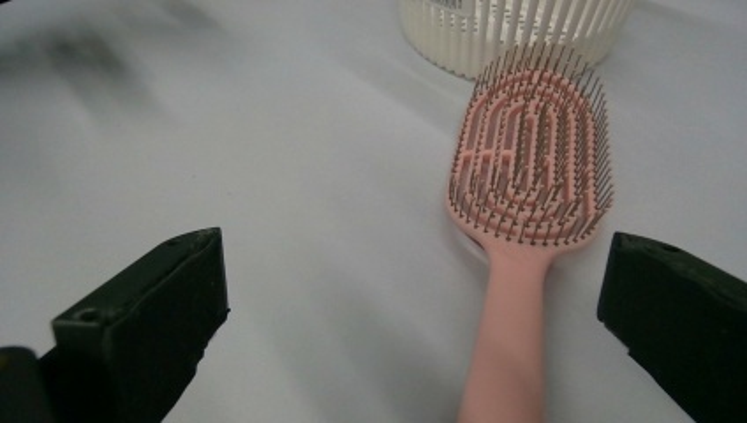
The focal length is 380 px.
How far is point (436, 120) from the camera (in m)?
0.232
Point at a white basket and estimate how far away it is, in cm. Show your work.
Position in the image: (460, 30)
Edges: (409, 39), (613, 39)
Size in the image = 613 - 409 = 204 px
True size ≈ 12.5 cm
Depth = focal length · true size / size in the image = 380 · 12.5 / 204 = 23.3 cm
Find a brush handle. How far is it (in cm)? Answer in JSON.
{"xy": [504, 388], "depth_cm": 12.4}
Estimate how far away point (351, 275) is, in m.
0.178
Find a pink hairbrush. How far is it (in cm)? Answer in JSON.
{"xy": [531, 184], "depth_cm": 17.8}
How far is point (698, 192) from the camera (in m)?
0.182
